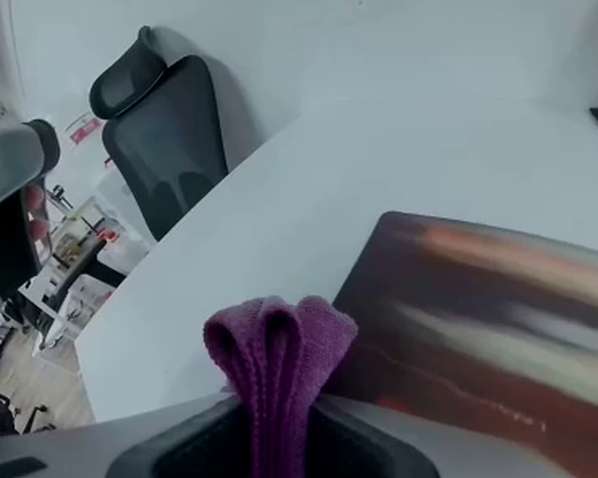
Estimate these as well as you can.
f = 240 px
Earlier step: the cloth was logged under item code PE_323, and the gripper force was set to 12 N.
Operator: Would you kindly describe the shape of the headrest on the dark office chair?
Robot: The headrest is a wide, curved shape with rounded corners.
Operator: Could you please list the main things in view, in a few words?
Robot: Purple cloth, gripper, white table, dark office chair, brown-and-orange mat-like item
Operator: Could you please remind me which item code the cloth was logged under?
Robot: Item code PE_323
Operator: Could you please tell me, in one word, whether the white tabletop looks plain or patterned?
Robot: Plain
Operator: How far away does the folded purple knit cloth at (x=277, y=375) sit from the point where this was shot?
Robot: 85 millimetres.
